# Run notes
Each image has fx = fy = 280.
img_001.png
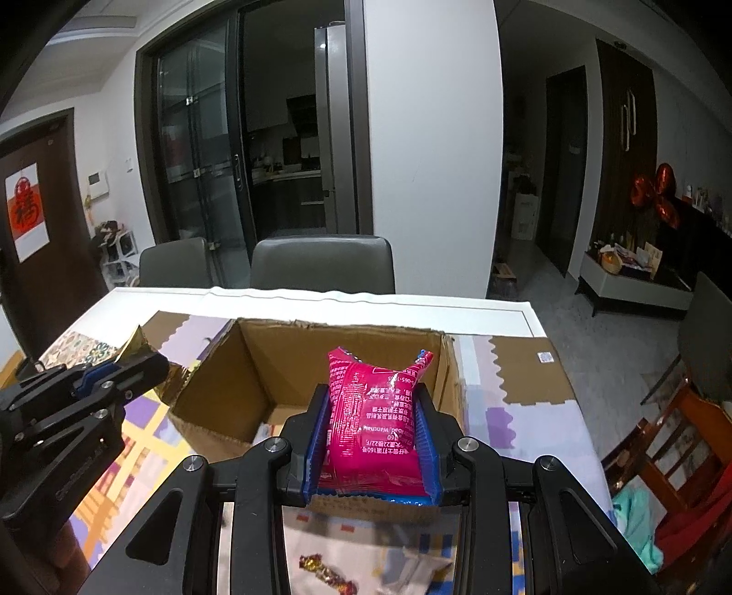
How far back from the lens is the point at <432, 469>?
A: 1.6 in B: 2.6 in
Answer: B
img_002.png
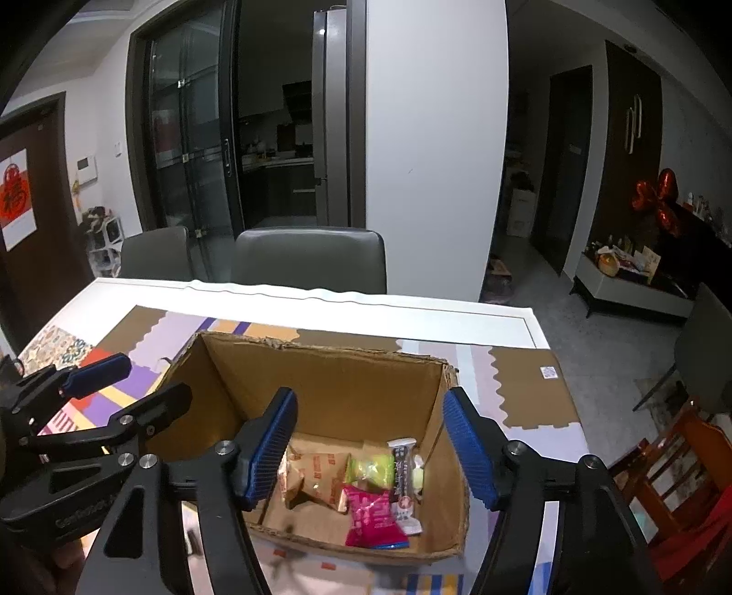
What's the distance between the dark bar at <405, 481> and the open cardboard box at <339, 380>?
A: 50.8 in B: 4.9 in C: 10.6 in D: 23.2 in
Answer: B
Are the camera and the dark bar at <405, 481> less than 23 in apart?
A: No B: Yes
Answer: B
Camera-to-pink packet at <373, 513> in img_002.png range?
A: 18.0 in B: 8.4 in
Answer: B
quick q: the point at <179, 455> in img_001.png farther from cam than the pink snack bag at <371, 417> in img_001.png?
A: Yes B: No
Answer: A
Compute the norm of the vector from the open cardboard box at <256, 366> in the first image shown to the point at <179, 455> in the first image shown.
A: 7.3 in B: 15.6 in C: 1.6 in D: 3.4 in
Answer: A
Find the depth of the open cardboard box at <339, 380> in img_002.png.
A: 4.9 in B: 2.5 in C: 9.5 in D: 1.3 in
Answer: C
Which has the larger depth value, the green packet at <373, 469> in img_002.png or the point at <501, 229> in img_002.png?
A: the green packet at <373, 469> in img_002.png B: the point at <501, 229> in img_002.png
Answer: B
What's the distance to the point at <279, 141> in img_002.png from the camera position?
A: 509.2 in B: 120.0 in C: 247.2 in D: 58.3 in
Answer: B
